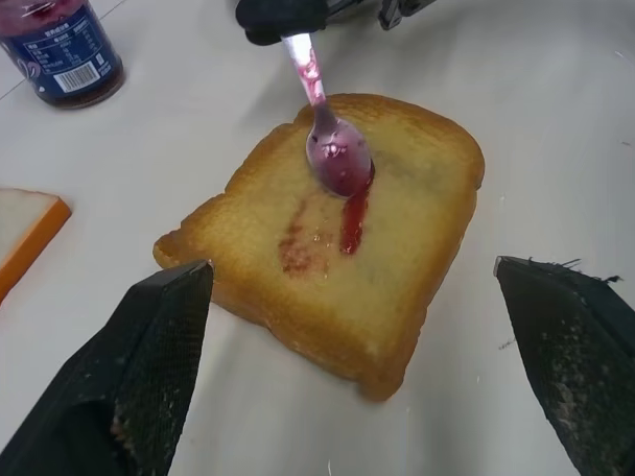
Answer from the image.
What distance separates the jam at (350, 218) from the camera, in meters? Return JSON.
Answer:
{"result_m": 0.177}
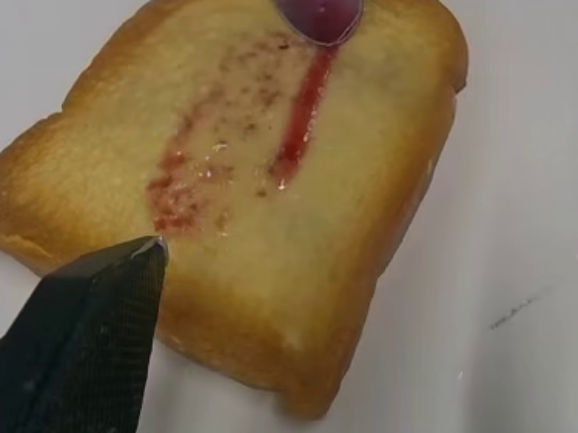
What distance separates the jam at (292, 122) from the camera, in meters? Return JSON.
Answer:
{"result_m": 0.170}
